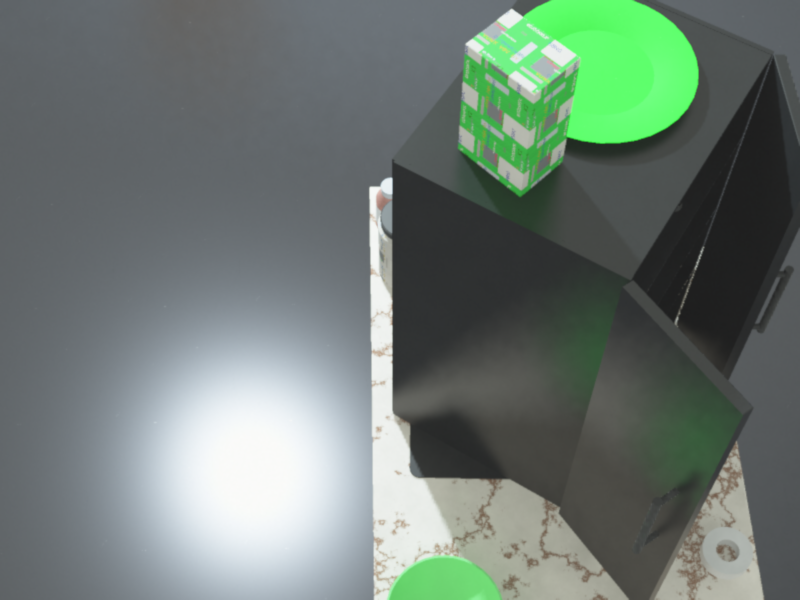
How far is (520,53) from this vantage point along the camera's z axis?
125.6 centimetres

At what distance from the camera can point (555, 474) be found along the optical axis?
5.737ft

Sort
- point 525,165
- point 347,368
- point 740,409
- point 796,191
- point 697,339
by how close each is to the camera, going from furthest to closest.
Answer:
point 347,368 > point 697,339 > point 796,191 > point 525,165 > point 740,409

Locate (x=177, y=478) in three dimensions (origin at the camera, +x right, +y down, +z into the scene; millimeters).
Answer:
(-462, 371, 2710)

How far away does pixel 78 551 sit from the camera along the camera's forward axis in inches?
103.37

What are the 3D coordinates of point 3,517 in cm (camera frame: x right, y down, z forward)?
(-80.9, 44.4, 266.3)

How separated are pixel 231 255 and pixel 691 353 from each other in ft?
6.119

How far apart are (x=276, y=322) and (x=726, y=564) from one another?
4.552 ft

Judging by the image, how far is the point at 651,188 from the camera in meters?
1.374

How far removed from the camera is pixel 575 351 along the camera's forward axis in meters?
1.478

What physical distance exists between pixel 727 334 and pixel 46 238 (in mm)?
1821

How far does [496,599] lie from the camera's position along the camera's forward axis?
67.50 inches

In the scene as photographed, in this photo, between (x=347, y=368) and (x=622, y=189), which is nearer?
(x=622, y=189)

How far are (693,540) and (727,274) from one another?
1.243ft

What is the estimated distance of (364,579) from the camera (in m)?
2.599

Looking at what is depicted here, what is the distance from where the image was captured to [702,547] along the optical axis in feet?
5.823

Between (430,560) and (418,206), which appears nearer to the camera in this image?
(418,206)
